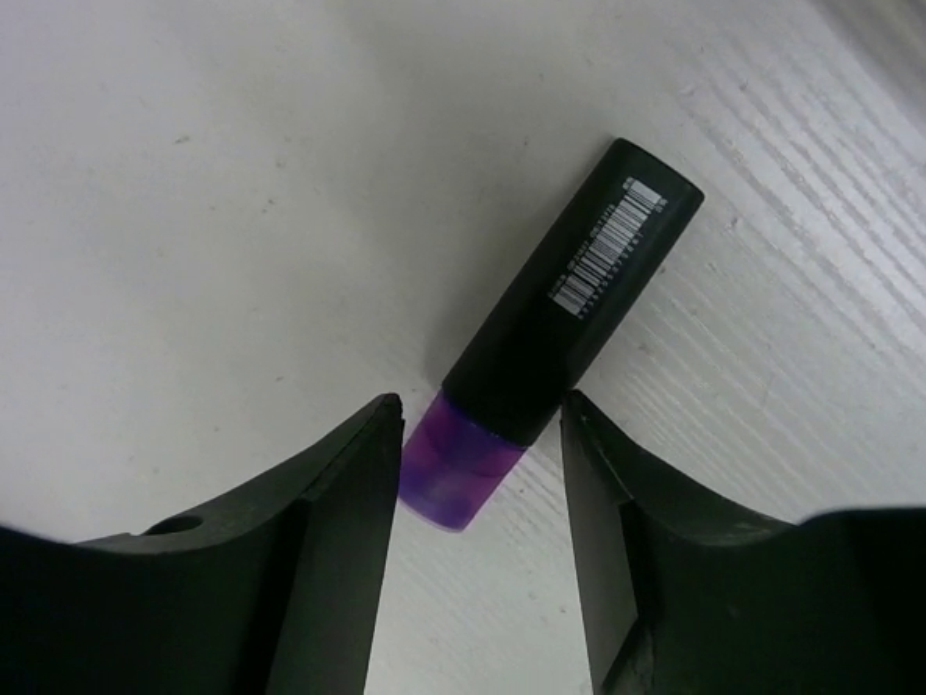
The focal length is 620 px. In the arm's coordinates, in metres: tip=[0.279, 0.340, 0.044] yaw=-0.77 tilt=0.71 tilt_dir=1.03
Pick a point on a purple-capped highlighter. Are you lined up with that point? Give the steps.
Purple-capped highlighter: at (605, 245)
Going straight down, the gripper lands at: (481, 404)
Gap right in the image ≈ 0.029 m
Gap up in the image ≈ 0.038 m
Image right, in the arm's axes = (cos(yaw), sin(yaw)) = (cos(-0.77), sin(-0.77)) = (0.718, -0.696)
Image up, in the arm's axes = (-sin(yaw), cos(yaw)) = (0.696, 0.718)
Move = gap right × image right + gap up × image up = 0.029 × (0.718, -0.696) + 0.038 × (0.696, 0.718) = (0.047, 0.007) m
Goal = tip + move = (0.279, 0.340) + (0.047, 0.007) = (0.326, 0.347) m
Length of the move = √(0.047² + 0.007²) = 0.048 m
Lined up (within 0.02 m)? 0.048 ≥ 0.02, so no
